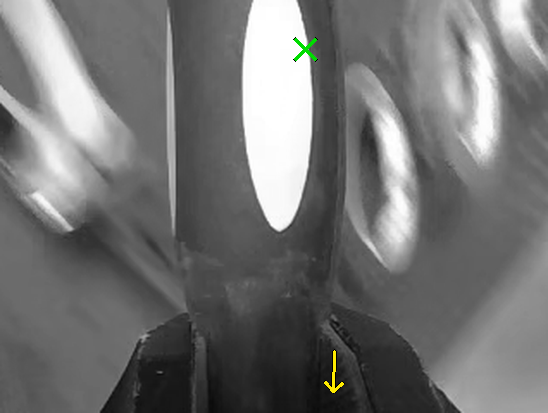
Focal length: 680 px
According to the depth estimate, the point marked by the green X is 3.6 inches from the camera.
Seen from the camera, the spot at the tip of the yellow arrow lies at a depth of 3.2 inches.
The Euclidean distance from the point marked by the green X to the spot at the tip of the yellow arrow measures 1.7 inches.
